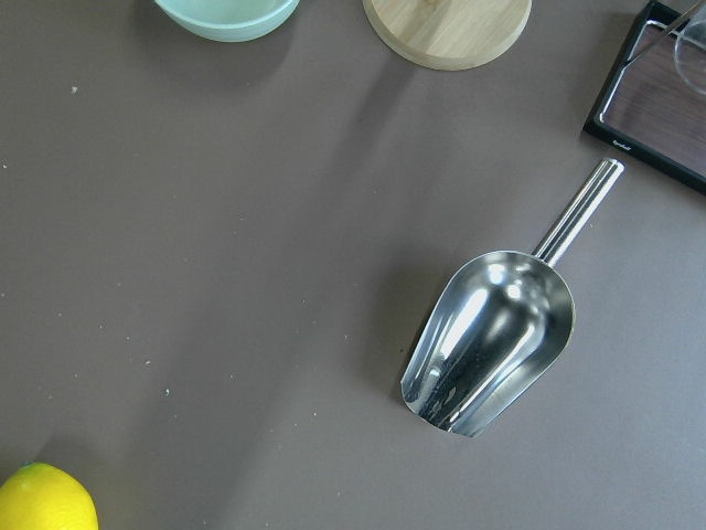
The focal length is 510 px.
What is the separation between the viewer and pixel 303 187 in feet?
1.371

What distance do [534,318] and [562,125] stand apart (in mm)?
174

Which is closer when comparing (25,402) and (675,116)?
(25,402)

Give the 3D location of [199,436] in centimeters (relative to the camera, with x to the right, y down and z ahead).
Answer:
(-11.8, 13.1, 38.6)

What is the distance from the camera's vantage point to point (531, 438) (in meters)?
0.401

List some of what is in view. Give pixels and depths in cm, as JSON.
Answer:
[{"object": "metal scoop", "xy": [491, 337], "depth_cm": 39.3}]

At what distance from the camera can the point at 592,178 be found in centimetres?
37.7

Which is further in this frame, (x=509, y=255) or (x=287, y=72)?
(x=287, y=72)

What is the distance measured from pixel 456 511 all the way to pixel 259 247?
0.255 meters

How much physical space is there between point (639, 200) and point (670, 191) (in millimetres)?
30

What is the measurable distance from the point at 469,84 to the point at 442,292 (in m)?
0.182

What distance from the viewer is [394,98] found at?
434mm

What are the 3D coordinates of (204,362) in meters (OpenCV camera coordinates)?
(-0.116, 0.077, 0.394)

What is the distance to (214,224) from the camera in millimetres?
409

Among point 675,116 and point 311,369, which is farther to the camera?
point 675,116

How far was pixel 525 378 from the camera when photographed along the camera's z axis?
381 millimetres

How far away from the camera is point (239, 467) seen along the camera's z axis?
38.5cm

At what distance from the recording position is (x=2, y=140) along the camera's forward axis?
1.339ft
